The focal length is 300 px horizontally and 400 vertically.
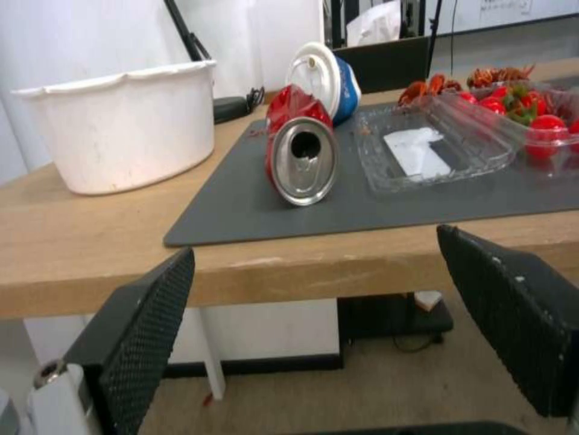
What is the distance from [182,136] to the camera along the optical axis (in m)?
0.352

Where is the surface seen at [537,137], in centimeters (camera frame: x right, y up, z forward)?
(18.4, 4.6, 21.3)

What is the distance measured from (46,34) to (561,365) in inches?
41.59

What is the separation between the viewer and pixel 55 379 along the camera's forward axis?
2.43 inches

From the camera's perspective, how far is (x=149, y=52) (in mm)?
767

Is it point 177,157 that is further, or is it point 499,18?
point 499,18

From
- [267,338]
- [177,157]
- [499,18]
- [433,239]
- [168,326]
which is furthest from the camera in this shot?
[499,18]

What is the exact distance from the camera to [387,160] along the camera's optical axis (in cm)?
28.4

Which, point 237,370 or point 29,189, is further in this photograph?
point 237,370

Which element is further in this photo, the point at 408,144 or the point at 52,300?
the point at 408,144

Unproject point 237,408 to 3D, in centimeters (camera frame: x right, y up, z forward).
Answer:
(-17.3, -48.5, 100.7)

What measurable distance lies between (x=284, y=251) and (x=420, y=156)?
161 mm

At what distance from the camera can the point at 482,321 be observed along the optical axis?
92 mm

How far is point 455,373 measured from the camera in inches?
39.38

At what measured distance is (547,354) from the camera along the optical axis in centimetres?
6.7

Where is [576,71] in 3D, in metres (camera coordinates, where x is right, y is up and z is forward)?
(0.510, 0.197, 0.512)

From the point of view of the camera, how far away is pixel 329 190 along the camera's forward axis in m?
0.263

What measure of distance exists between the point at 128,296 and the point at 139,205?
249 millimetres

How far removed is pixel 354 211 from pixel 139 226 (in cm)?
19.4

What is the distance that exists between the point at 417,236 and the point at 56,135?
0.366m

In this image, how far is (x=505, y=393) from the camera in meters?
0.927

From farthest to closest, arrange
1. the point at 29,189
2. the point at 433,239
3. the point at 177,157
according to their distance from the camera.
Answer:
1. the point at 29,189
2. the point at 177,157
3. the point at 433,239

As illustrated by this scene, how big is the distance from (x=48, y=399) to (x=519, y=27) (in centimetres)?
320.7
